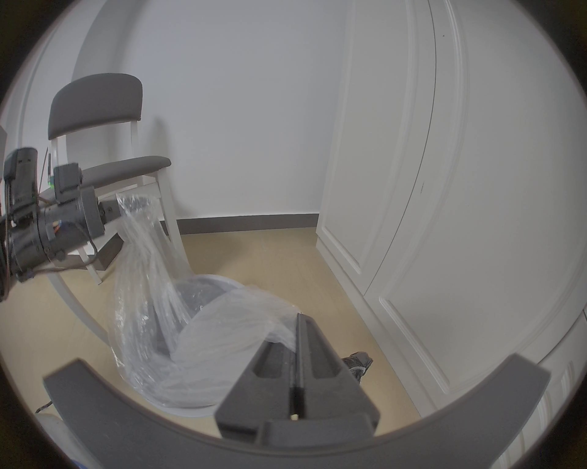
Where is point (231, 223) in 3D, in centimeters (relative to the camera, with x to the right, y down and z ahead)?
(-33.8, -6.5, 83.4)

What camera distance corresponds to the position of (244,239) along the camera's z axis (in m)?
0.809

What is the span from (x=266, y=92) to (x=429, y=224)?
2.578ft

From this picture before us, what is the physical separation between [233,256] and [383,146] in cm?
68.8

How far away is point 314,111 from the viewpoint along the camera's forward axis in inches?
25.17

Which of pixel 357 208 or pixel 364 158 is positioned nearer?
pixel 364 158

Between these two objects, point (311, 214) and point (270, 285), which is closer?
point (270, 285)

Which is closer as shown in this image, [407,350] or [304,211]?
[407,350]

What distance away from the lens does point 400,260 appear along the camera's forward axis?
0.317 m

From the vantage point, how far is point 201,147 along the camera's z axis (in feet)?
1.954

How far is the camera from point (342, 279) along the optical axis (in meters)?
0.585

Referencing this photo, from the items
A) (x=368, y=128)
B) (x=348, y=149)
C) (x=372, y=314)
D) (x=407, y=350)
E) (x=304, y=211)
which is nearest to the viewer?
(x=407, y=350)

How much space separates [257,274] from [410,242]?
0.526m

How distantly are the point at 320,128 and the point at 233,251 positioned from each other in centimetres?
74.6

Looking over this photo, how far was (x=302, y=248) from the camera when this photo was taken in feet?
2.618

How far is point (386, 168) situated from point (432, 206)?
15.2 cm

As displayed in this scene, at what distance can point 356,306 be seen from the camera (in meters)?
0.501

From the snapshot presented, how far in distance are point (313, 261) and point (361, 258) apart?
285 millimetres

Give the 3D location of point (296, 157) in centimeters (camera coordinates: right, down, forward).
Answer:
(1.7, -39.1, 74.4)

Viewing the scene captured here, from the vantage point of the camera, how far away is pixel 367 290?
43.2 cm

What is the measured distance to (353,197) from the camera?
1.566 feet

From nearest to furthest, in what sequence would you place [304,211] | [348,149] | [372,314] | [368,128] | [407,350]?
[407,350]
[368,128]
[372,314]
[348,149]
[304,211]

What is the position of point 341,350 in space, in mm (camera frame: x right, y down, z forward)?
(138, 329, 376)
